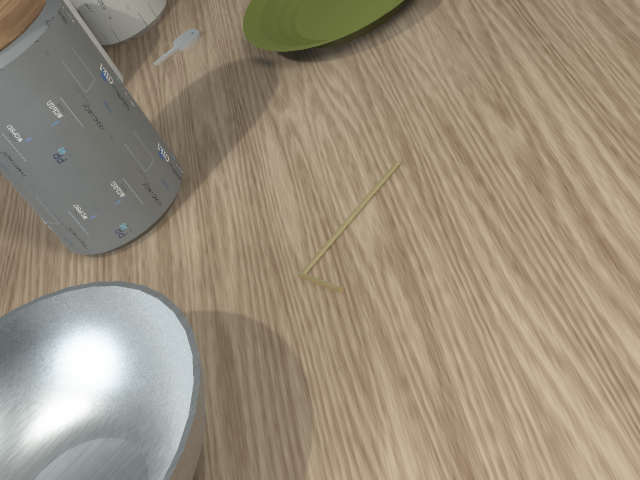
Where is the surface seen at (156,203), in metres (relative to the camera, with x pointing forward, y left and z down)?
(0.570, 0.094, -0.021)

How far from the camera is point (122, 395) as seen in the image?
47.2 cm

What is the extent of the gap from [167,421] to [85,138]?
0.169 metres

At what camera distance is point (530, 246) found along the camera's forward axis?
0.436m

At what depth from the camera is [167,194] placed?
57.6 centimetres

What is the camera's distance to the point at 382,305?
45.2cm

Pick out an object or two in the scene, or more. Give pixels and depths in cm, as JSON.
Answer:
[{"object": "hex key", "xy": [341, 230], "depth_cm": 49.9}]

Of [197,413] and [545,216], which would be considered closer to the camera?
[197,413]

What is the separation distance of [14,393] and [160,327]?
0.307ft

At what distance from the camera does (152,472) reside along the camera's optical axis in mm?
437

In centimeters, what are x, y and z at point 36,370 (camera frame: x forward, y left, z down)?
(48.7, 13.9, 6.4)

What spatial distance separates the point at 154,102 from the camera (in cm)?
68.9

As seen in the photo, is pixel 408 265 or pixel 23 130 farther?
pixel 23 130

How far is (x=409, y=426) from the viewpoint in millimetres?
398

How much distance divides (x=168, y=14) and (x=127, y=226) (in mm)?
277

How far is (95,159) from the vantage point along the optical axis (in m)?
0.538

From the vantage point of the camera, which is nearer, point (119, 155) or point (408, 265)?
point (408, 265)

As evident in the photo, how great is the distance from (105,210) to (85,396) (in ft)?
0.388
